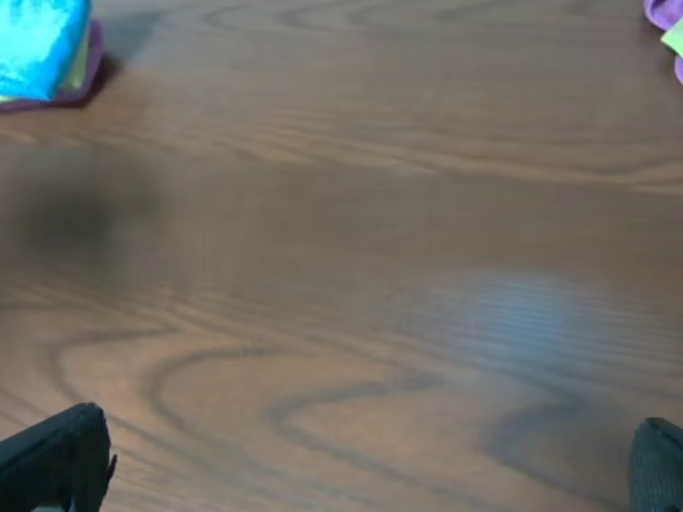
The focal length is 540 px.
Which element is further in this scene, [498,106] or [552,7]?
[552,7]

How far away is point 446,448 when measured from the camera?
1.017ft

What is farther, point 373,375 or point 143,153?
point 143,153

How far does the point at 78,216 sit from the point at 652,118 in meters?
0.510

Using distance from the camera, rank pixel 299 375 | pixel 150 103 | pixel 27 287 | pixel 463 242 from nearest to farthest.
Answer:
pixel 299 375 < pixel 463 242 < pixel 27 287 < pixel 150 103

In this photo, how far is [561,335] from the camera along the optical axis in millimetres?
336

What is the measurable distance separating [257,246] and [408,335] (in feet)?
0.487

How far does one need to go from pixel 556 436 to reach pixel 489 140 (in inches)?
10.04

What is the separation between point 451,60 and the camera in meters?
0.535

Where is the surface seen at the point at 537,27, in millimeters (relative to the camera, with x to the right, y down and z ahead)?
(202, -235, 542)

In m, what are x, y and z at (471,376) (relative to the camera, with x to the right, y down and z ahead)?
(0.082, 0.076, 0.332)

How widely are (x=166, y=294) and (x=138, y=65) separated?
357 millimetres

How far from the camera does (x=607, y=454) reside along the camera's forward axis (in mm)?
288

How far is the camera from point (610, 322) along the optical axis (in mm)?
335

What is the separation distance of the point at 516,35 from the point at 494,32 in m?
0.023

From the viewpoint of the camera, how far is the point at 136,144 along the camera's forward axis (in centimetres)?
55.2

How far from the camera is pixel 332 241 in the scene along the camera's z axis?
1.389ft

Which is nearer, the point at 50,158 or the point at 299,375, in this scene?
the point at 299,375

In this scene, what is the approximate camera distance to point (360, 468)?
0.314 metres

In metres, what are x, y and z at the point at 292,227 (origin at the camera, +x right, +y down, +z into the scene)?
(-0.039, -0.023, 0.441)

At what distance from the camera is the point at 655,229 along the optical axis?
0.368 metres

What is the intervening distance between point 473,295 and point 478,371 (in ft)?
0.185

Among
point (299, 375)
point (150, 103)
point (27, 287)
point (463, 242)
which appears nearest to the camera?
point (299, 375)
